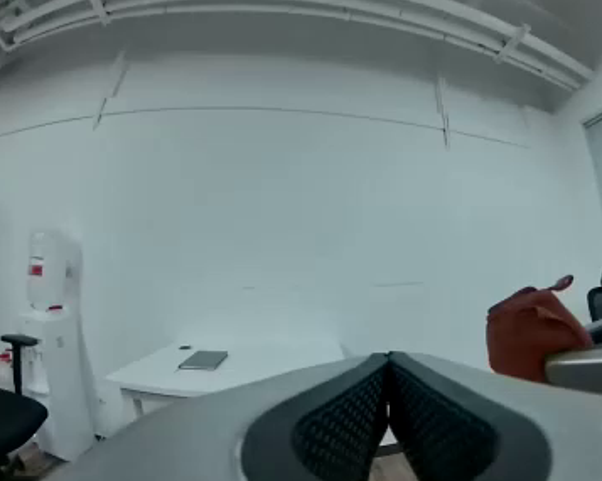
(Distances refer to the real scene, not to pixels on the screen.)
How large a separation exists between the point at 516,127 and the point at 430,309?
1.833m

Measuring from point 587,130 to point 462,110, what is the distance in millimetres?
1323

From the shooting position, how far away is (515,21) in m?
1.320

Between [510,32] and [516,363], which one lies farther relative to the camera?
[510,32]

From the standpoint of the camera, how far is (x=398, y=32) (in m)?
1.761

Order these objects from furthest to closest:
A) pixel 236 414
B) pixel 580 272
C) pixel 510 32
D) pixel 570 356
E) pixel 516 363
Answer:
1. pixel 580 272
2. pixel 510 32
3. pixel 516 363
4. pixel 570 356
5. pixel 236 414

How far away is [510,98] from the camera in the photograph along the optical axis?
1621 millimetres

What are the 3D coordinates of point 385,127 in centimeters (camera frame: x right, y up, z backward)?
(54.2, 79.0, -159.4)

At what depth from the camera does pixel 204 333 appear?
1445mm

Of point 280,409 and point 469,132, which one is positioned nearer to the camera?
point 280,409

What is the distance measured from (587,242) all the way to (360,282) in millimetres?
2155

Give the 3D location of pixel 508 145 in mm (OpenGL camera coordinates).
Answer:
(1657, 810, -1541)

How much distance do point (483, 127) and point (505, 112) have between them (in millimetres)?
393

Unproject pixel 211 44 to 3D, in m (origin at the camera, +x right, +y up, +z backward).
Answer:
(-0.806, 1.480, -1.776)

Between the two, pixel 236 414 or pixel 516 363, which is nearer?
pixel 236 414

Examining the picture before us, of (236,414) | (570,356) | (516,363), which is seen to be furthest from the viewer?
(516,363)

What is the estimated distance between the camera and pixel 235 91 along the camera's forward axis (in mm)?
1682

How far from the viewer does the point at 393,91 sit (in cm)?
164.4

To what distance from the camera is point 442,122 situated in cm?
159.1

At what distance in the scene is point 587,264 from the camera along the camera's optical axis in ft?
4.292

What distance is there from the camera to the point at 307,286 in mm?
1453

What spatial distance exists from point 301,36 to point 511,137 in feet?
6.505

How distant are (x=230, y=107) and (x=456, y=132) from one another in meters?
1.639
